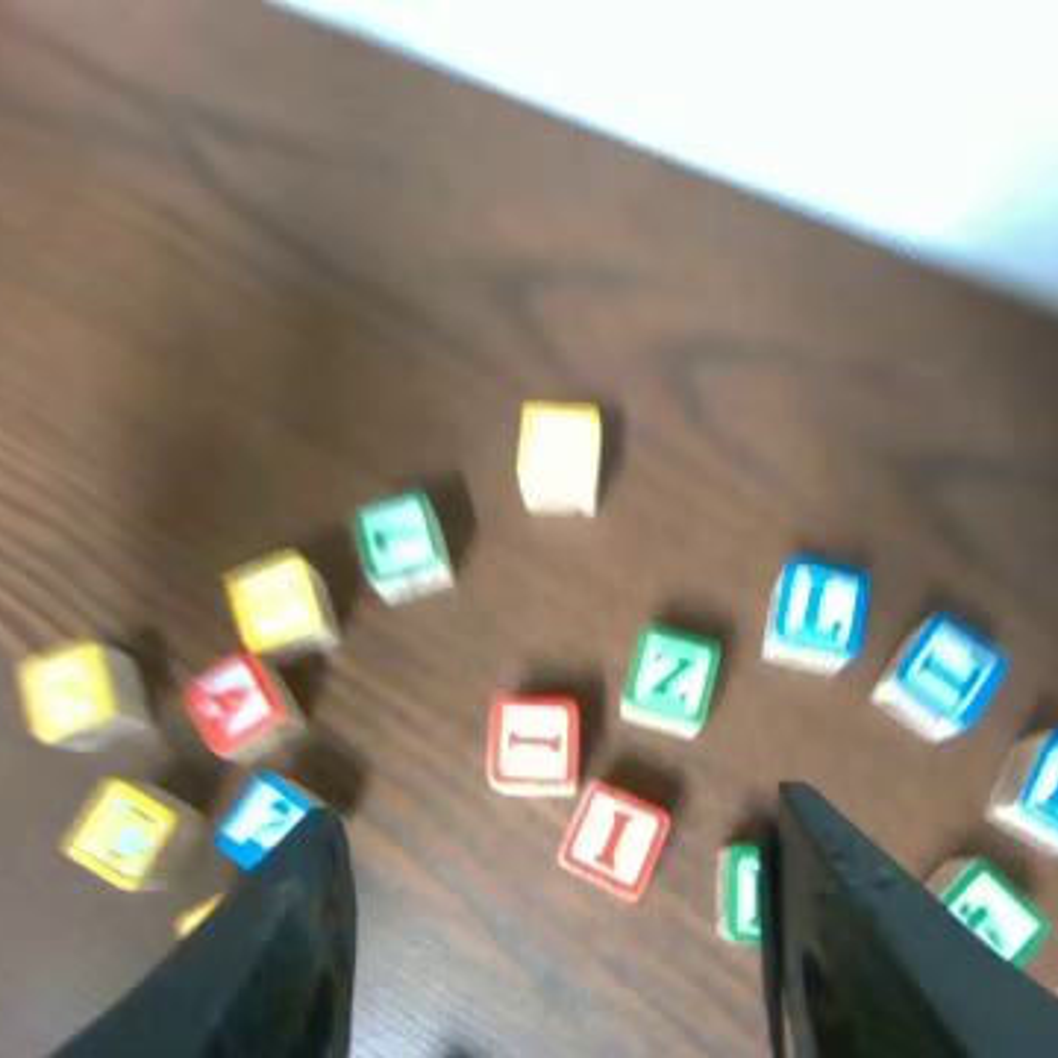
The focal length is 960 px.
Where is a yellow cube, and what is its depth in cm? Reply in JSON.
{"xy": [559, 436], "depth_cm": 37.7}
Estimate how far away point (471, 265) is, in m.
0.44
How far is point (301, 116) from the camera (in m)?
0.48
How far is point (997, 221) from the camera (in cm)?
39.6
